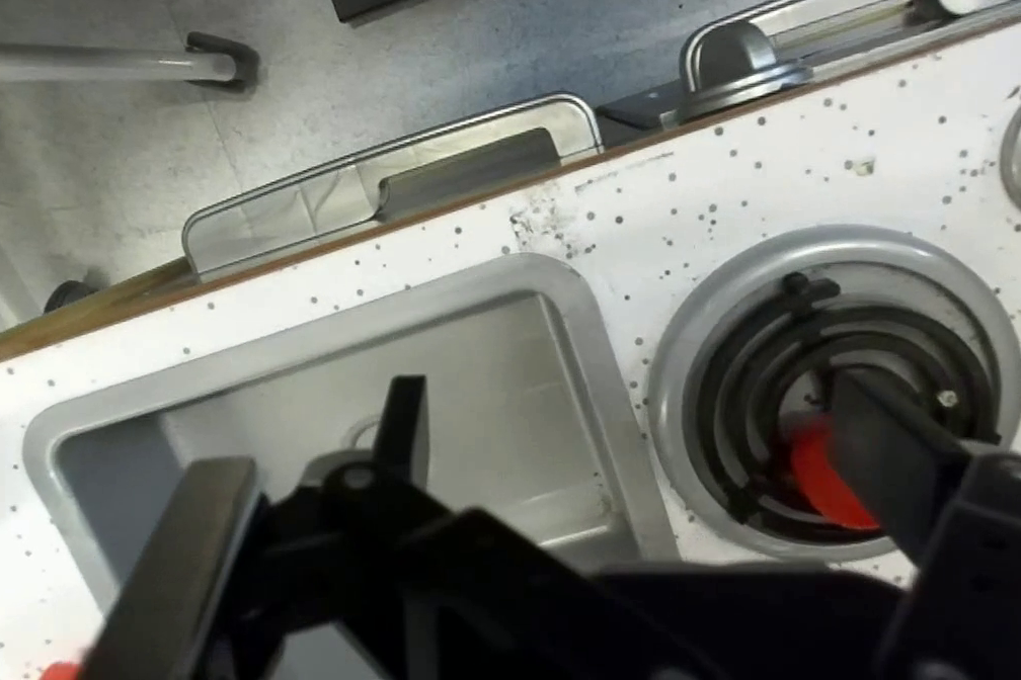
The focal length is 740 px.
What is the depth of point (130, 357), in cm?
30.7
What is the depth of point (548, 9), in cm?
80.1
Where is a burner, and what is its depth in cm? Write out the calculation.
Position in the image: (843, 296)
Edges: (692, 510), (961, 265)
Size in pixels = √((961 − 692)² + (510 − 265)²) = 364 px
True size ≈ 13.4 cm
Distance = focal length × true size / size in pixels = 740 × 13.4 / 364 = 27.2 cm
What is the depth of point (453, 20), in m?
0.813
